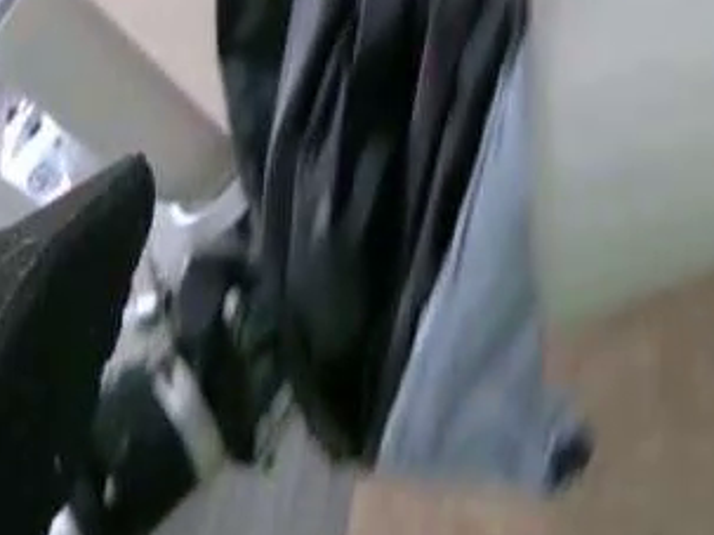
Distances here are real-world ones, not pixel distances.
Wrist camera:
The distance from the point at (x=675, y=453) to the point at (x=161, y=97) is 85.4 centimetres.
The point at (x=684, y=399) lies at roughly 64.6 centimetres from the camera.
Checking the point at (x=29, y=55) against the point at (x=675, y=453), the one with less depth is the point at (x=675, y=453).
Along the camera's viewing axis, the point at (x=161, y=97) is 119.1 centimetres out.
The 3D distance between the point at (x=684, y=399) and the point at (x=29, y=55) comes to 96.4 centimetres.
